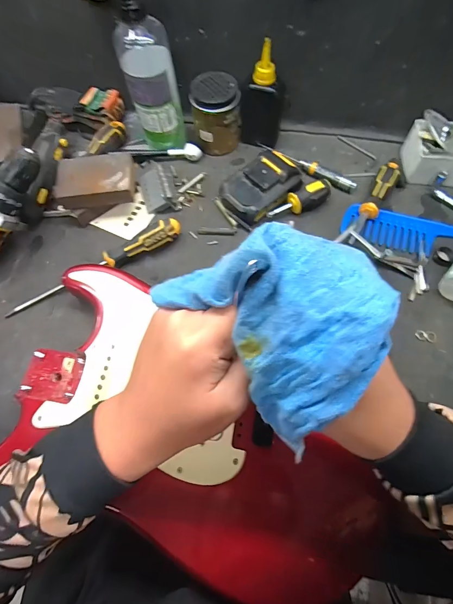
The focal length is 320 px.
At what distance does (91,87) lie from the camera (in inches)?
20.20

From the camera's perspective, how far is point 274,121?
49.6 centimetres

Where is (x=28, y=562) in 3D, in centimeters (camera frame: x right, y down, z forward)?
(-14.2, 18.7, 22.6)

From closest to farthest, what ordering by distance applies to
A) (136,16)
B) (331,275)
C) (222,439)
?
1. (331,275)
2. (222,439)
3. (136,16)

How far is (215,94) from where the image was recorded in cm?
44.3

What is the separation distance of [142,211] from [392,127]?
0.419m

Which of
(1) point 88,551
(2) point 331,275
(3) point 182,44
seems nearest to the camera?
(2) point 331,275

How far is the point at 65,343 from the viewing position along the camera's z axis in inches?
15.93

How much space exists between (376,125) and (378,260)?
252mm

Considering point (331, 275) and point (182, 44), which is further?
point (182, 44)

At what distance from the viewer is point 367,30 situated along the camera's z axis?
40.7 cm

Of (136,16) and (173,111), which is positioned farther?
(173,111)

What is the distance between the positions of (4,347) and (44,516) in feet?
0.852

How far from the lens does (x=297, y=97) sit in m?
0.489

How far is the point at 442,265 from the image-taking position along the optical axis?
0.414m

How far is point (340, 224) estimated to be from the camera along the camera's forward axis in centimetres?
45.1

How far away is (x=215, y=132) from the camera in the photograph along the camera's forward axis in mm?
495

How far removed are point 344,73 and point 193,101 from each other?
22.2cm

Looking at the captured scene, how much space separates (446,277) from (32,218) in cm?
56.3

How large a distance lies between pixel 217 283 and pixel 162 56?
38.3 centimetres

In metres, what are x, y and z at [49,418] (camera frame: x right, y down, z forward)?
(-0.179, 0.118, 0.320)

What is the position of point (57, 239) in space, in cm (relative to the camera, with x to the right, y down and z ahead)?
(-24.7, -9.1, 46.2)

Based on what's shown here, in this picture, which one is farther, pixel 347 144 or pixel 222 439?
pixel 347 144
